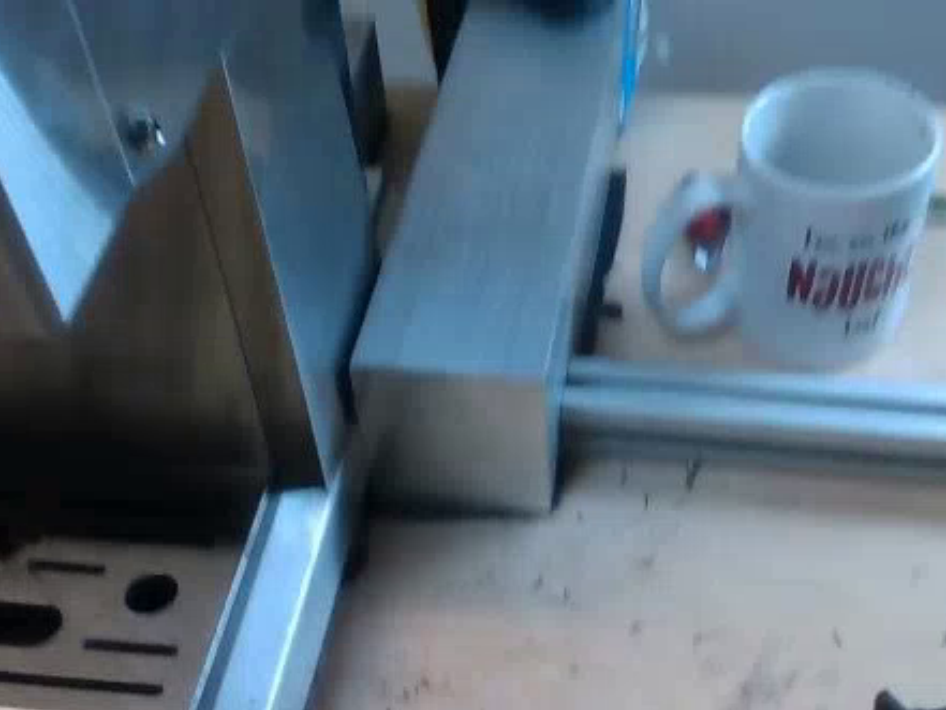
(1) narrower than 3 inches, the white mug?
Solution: no
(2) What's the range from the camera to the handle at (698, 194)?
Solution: 21.3 inches
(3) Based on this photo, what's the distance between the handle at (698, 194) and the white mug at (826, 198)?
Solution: 2.1 inches
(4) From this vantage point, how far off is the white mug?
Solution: 20.6 inches
